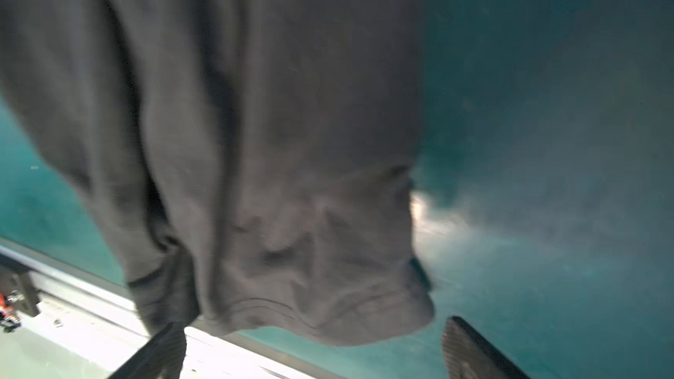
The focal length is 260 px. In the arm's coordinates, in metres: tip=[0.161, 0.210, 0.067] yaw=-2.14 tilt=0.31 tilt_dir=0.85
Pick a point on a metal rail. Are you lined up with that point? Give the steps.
Metal rail: pixel (293, 373)
Where the gripper would land: (324, 268)
Gap right in the picture: about -0.025 m
Gap up in the picture: about -0.122 m
Picture right, in the arm's axes = (cos(yaw), sin(yaw)) = (cos(-2.14), sin(-2.14)) = (-0.539, -0.842)
Picture up, in the arm's axes = (-sin(yaw), cos(yaw)) = (0.842, -0.539)
Move = gap right * picture right + gap up * picture up = -0.025 * (-0.539, -0.842) + (-0.122) * (0.842, -0.539) = (-0.089, 0.087) m
Target = tip + move = (0.161, 0.210) + (-0.089, 0.087) = (0.072, 0.297) m
Length of the move = sqrt((-0.089)^2 + 0.087^2) = 0.124 m
Lined up (within 0.02 m)? 0.124 >= 0.02, so no
